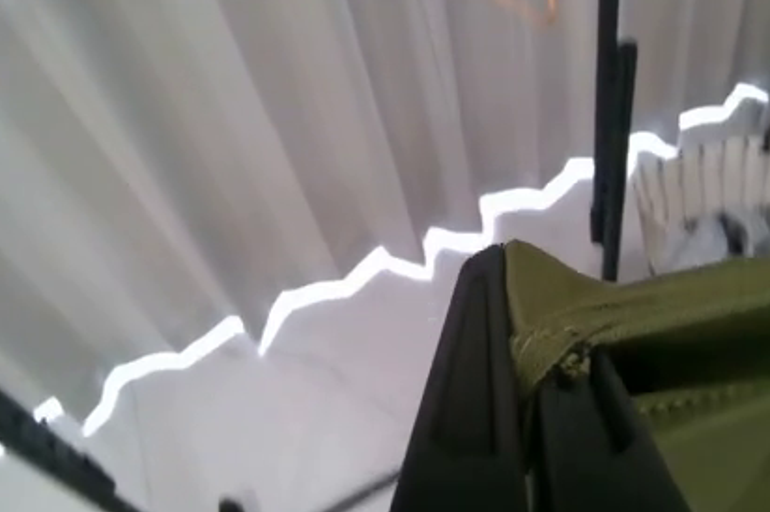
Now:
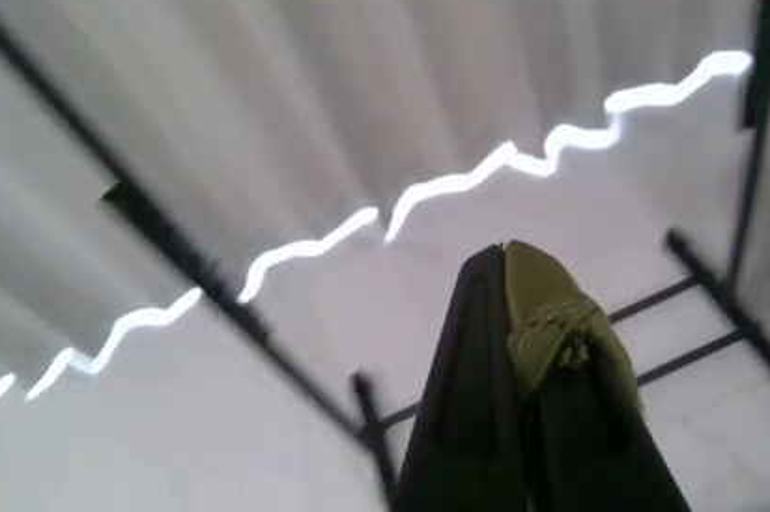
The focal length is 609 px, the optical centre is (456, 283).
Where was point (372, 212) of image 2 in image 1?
[240, 321]
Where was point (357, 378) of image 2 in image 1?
[226, 507]
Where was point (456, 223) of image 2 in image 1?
[333, 328]
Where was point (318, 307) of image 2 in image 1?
[183, 427]
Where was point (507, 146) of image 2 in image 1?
[379, 251]
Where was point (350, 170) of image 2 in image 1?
[213, 278]
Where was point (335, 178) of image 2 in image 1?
[197, 285]
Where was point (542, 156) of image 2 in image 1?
[419, 260]
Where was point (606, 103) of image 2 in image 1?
[478, 206]
